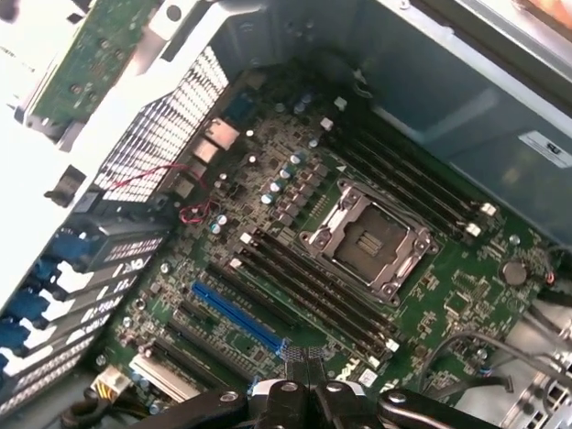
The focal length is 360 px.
| the point at (43, 356) distance from lens | 23 cm. |
| the metal CPU socket seen at (366, 245) camera range | 31 cm. |
| the green motherboard seen at (270, 180) depth value | 31 cm. |
| the point at (313, 88) depth from viewpoint | 31 cm. |
| lens-to-point at (223, 131) distance | 28 cm. |
| true distance the point at (420, 378) to the metal CPU socket seen at (366, 245) | 12 cm. |
| more remote of the point at (420, 378) and the point at (412, 105) | The point at (420, 378). |
